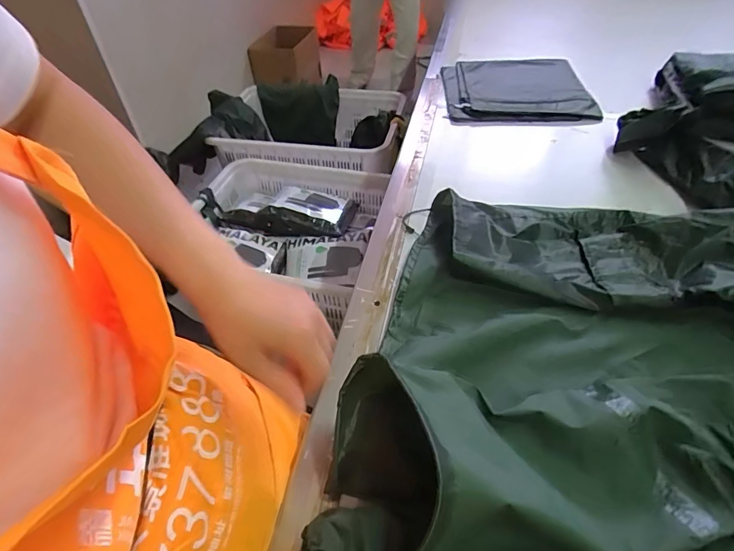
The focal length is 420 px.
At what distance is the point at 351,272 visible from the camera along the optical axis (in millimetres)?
1288

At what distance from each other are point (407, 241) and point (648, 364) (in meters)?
0.323

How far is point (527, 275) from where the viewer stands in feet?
1.672

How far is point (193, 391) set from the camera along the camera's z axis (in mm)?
304

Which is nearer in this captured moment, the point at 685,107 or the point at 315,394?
the point at 315,394

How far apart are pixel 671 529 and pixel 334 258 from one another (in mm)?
1085

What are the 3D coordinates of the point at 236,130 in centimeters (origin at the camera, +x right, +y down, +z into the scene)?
(-54.1, -59.7, 174.7)

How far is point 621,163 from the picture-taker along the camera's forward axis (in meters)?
0.776

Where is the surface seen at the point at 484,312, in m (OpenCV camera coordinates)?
(0.139, 0.044, 0.502)

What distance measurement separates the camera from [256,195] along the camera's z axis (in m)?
1.580

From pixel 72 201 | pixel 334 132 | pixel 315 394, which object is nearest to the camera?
pixel 72 201

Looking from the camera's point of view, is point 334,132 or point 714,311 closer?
point 714,311

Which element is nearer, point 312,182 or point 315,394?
point 315,394

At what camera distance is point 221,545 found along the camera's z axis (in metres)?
0.273

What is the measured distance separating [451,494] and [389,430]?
0.464ft

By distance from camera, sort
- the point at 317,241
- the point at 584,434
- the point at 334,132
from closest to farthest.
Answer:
1. the point at 584,434
2. the point at 317,241
3. the point at 334,132

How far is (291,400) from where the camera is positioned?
0.305 meters

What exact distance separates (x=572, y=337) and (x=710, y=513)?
195 mm

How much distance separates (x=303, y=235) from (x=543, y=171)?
0.743 metres

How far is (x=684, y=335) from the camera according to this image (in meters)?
0.474

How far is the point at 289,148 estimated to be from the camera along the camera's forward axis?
1617 millimetres

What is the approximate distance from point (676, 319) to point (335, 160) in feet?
4.284

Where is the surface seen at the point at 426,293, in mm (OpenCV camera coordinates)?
(74, 22, 523)
